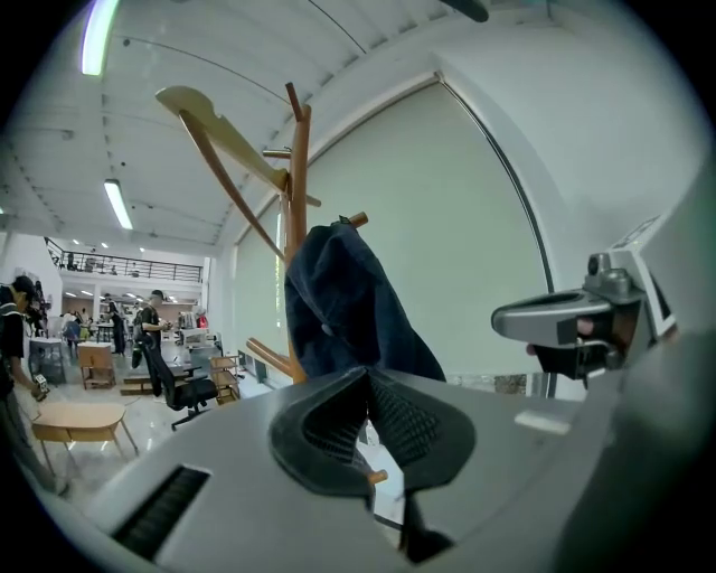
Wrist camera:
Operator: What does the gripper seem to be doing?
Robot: Handling the item hanging on the wooden stand
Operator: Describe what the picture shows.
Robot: A fisheye view past dark gripper jaws shows a dark blue cloth item hanging on a wooden stand, with people and furniture in the room behind.
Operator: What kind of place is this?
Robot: It is a large, bright indoor room with a white ceiling and a railed upper level at the back.
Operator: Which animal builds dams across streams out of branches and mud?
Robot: The beaver
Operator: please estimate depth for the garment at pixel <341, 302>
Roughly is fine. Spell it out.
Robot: Fifteen centimetres.
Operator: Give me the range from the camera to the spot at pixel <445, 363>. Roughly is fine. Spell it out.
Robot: Sixty-two centimetres.
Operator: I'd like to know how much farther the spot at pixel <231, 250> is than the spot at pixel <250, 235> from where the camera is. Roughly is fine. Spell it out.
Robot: Forty centimetres.
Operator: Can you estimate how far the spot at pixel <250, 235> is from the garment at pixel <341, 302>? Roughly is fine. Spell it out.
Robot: Two hundred seventy centimetres.
